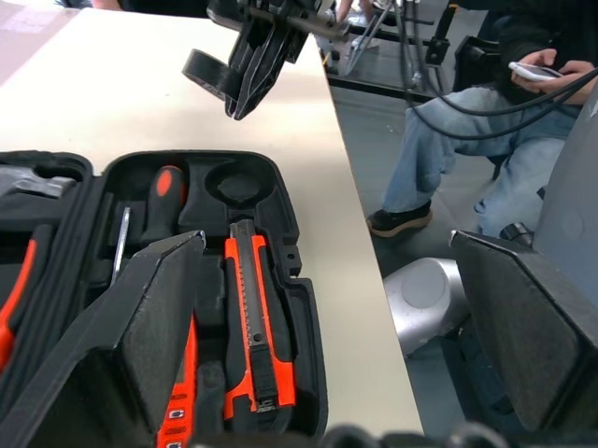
<question>Please tell me the depth of the spot at pixel (430, 286) as seen from the camera. Answer in inches. Answer in a sentence.</question>
<answer>The spot at pixel (430, 286) is at a depth of 16.4 inches.</answer>
<question>is the spot at pixel (216, 401) closer than 20 inches to the camera
Yes or no?</question>
<answer>Yes.</answer>
<question>Assess if the spot at pixel (206, 223) is at a larger distance from the camera than the spot at pixel (333, 403). Yes or no?</question>
<answer>Yes.</answer>
<question>the spot at pixel (228, 308) vs the spot at pixel (260, 53), which is further away
Answer in a sentence.</question>
<answer>Out of the spot at pixel (228, 308) and the spot at pixel (260, 53), the one further from the camera is the spot at pixel (260, 53).</answer>
<question>Give me the range from the camera to the spot at pixel (530, 359). Answer in inches. Answer in a sentence.</question>
<answer>The spot at pixel (530, 359) is at a depth of 2.7 inches.</answer>
<question>What is the direct line distance between the spot at pixel (530, 359) and the spot at pixel (206, 223)? Answer in inches. Answer in a sentence.</question>
<answer>The spot at pixel (530, 359) and the spot at pixel (206, 223) are 8.9 inches apart.</answer>
<question>Taking depth into account, what's the distance between the spot at pixel (333, 403) and the spot at pixel (228, 308)? Answer in inches. Answer in a sentence.</question>
<answer>The actual distance between the spot at pixel (333, 403) and the spot at pixel (228, 308) is close to 3.2 inches.</answer>
